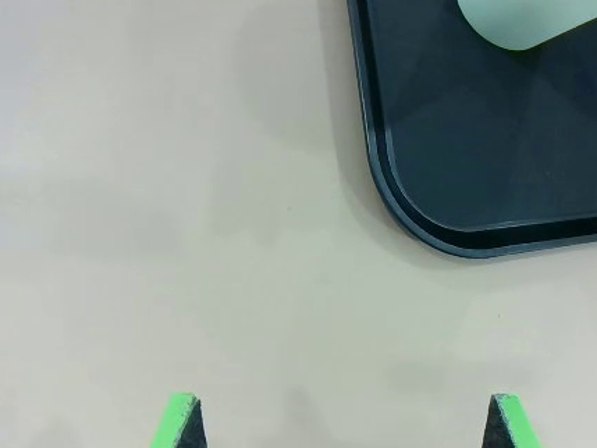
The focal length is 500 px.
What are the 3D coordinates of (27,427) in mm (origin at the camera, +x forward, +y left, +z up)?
(232, 152, -107)

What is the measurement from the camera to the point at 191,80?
25.5cm

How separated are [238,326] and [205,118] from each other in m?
0.108

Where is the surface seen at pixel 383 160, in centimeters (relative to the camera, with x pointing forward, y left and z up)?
(25.5, -4.3, 3.3)

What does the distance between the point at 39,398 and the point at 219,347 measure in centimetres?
10.5

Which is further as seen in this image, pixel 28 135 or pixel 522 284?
pixel 522 284

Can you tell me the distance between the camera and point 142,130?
0.822 feet

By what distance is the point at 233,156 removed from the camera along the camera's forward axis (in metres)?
0.256

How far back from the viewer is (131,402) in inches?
9.51

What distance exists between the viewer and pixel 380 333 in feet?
0.854

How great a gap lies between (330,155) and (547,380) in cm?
18.9

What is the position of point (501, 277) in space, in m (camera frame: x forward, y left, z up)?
(0.270, -0.116, -0.030)

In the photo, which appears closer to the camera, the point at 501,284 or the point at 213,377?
the point at 213,377

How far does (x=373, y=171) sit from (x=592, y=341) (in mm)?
181

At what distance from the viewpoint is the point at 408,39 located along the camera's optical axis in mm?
265

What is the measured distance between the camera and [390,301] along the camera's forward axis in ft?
0.858

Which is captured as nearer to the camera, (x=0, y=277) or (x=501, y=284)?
(x=0, y=277)

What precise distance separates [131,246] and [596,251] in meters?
0.275

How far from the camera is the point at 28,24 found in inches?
9.62

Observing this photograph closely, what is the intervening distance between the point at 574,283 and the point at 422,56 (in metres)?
0.166

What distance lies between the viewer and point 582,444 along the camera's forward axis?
0.271m
